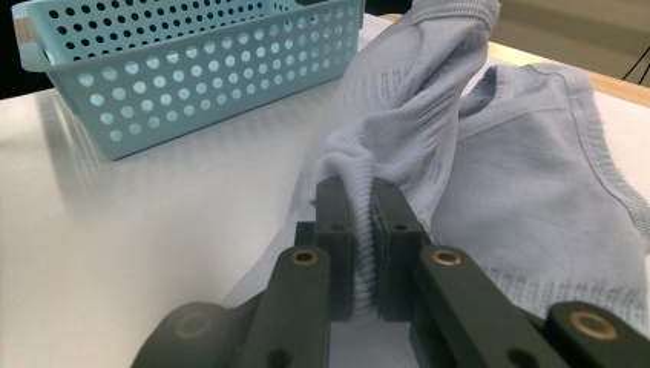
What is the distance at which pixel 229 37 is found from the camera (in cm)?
27.3

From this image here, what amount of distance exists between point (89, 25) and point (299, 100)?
0.266m

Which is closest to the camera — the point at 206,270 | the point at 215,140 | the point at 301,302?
the point at 301,302

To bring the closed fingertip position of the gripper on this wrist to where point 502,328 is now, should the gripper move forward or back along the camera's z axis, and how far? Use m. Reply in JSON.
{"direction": "back", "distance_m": 0.062}

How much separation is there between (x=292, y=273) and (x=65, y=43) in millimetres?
455

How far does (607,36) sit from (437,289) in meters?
1.454

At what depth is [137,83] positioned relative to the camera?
0.250 m

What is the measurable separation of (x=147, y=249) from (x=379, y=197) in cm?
17.6

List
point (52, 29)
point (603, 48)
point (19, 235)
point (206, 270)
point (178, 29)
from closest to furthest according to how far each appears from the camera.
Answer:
point (206, 270), point (19, 235), point (52, 29), point (178, 29), point (603, 48)

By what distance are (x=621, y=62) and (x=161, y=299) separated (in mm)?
1461

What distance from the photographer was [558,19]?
1.165 meters

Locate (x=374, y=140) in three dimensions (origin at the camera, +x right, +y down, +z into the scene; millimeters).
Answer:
(19, -16, 125)

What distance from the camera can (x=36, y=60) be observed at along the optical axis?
8.80 inches

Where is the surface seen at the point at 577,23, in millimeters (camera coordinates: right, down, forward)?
(863, -546, 1130)

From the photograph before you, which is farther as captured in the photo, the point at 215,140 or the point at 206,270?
the point at 215,140

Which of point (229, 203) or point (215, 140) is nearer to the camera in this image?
point (229, 203)

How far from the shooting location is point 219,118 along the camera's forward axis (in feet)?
1.017

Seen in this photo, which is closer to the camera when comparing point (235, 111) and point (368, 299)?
point (368, 299)

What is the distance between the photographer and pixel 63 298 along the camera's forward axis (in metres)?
0.186

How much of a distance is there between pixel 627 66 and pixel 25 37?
1485 millimetres

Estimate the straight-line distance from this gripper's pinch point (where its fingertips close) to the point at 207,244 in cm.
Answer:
13.1

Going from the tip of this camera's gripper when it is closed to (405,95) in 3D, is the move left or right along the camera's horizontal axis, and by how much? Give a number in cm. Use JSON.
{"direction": "right", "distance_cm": 2.2}

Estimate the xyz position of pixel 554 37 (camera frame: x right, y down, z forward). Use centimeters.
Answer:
(83.1, -52.8, 119.6)

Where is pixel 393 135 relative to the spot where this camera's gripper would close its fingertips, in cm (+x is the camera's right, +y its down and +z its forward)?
(1.7, -2.4, 1.2)

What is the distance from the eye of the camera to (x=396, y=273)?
0.076 m

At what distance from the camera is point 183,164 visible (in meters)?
0.269

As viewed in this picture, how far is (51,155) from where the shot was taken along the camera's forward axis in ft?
0.934
